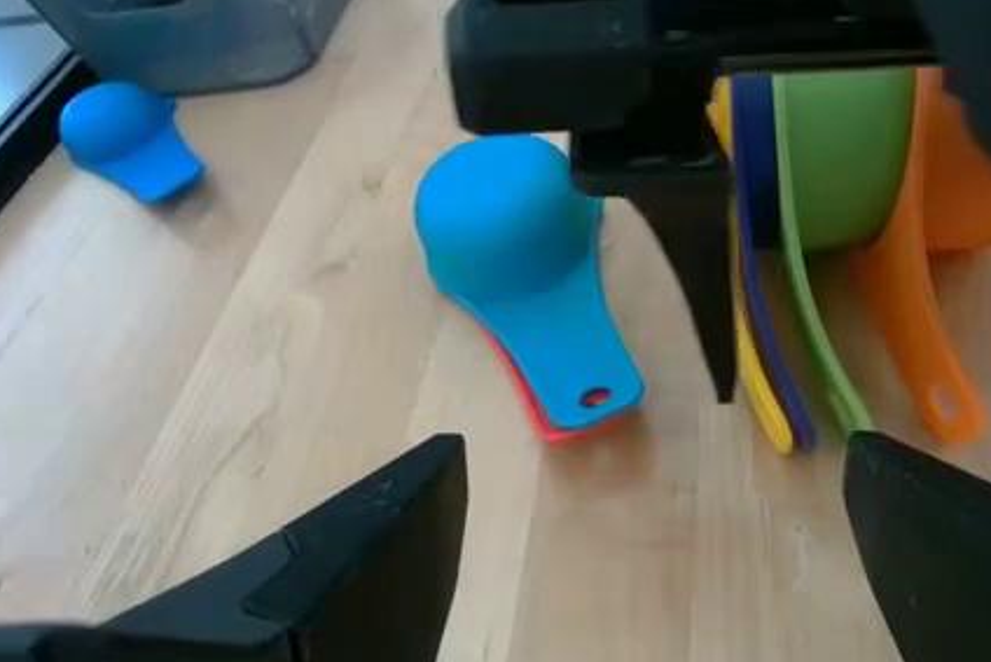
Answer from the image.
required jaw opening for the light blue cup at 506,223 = 6 centimeters.
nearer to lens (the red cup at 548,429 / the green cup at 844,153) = The green cup.
